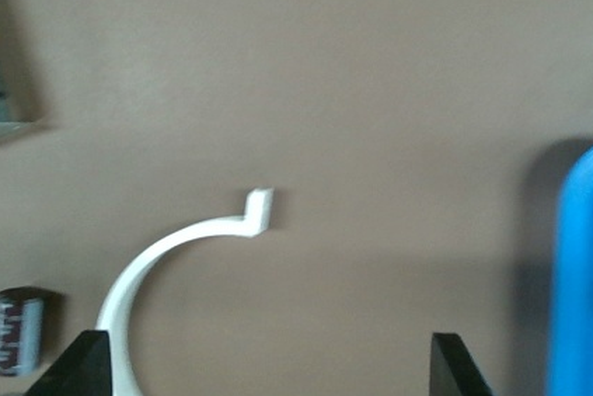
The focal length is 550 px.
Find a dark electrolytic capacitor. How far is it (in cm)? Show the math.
Location: (17, 312)
Endpoints: (10, 375), (22, 286)
Size in the image = sqrt((22 - 10)^2 + (375 - 286)^2) = 90 px
True size ≈ 5.2 cm
Distance = focal length * true size / size in the image = 550 * 5.2 / 90 = 31.8 cm
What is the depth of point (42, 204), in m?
0.340
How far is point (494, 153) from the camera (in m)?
0.308
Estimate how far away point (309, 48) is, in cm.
31.5
